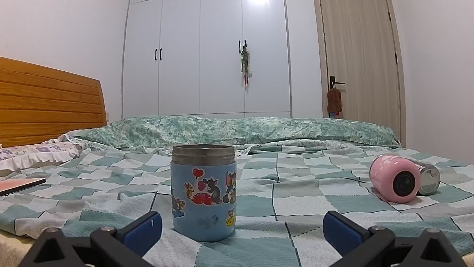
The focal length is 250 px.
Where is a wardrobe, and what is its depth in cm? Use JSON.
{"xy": [194, 12], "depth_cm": 232.7}
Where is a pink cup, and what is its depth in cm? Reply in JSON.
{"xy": [394, 176], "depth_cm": 38.4}
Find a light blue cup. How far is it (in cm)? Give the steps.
Position in the image: (203, 171)
Opposite edges: (171, 193), (235, 193)
Apparent size = 235 - 171 = 64 px
Physical size ≈ 7.8 cm
Distance from the camera = focal length · physical size / apparent size = 250 · 7.8 / 64 = 30.5 cm
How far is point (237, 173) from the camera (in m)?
0.737
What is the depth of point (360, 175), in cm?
59.6
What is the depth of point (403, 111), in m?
2.269
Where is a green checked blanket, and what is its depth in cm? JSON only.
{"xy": [286, 187], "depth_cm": 54.6}
